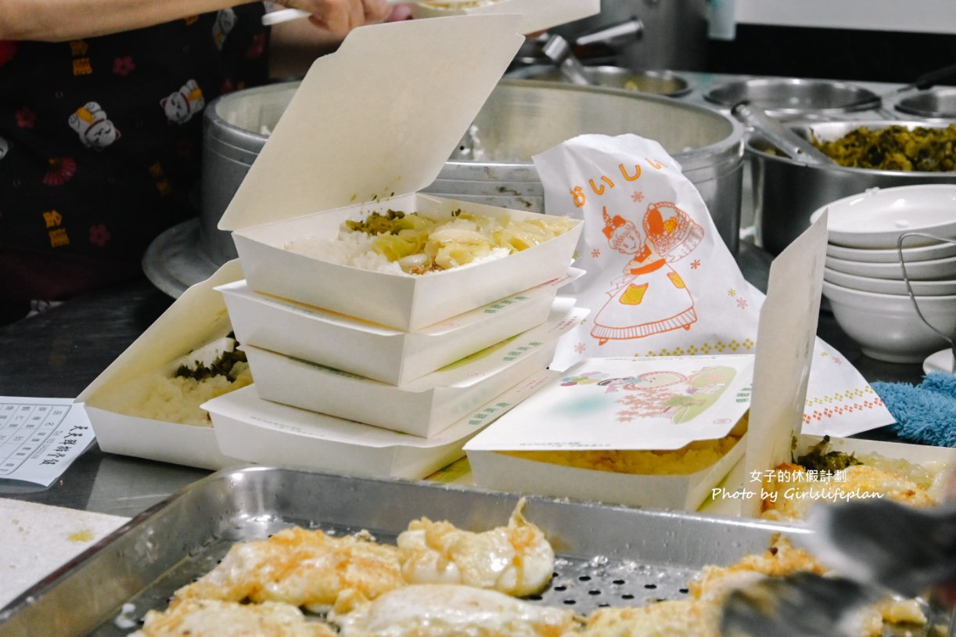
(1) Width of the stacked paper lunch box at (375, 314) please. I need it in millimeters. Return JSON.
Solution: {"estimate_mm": 209}
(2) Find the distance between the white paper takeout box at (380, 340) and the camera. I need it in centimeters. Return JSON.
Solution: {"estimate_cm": 84}
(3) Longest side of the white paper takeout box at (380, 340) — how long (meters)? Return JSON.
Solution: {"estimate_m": 0.17}
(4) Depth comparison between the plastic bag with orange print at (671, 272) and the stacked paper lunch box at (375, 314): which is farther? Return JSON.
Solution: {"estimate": "plastic bag with orange print"}
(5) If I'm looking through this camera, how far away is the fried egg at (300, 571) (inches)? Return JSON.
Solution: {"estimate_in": 30}
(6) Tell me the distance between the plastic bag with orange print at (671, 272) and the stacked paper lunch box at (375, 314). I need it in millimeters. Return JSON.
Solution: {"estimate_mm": 279}
